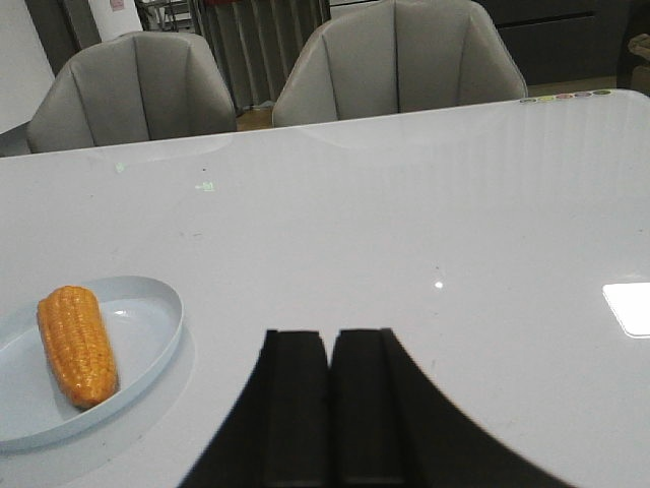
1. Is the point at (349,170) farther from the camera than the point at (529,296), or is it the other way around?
The point at (349,170).
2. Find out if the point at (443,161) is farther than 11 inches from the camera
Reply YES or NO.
YES.
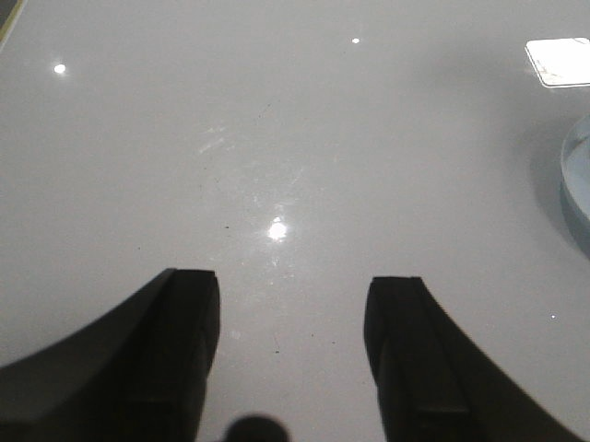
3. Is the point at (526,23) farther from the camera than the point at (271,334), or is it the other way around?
The point at (526,23).
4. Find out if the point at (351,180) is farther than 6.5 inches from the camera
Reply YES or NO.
YES.
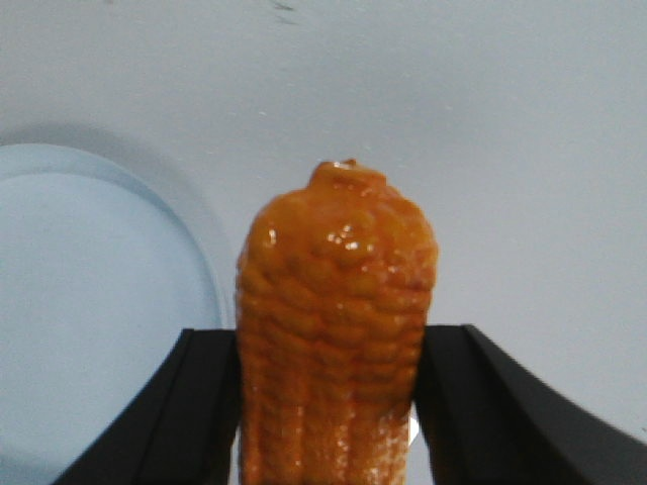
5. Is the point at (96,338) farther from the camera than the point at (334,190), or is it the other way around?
The point at (96,338).
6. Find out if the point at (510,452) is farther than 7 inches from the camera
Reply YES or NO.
NO.
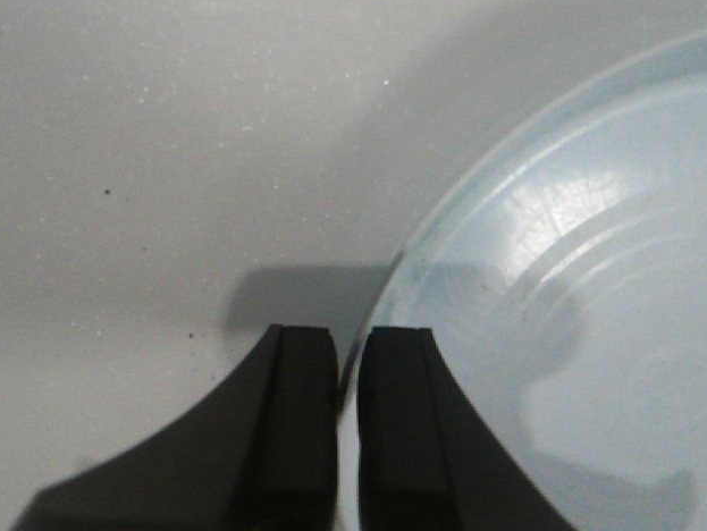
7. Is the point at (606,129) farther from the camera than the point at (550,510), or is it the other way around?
The point at (606,129).
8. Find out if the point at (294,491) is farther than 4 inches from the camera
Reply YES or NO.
NO.
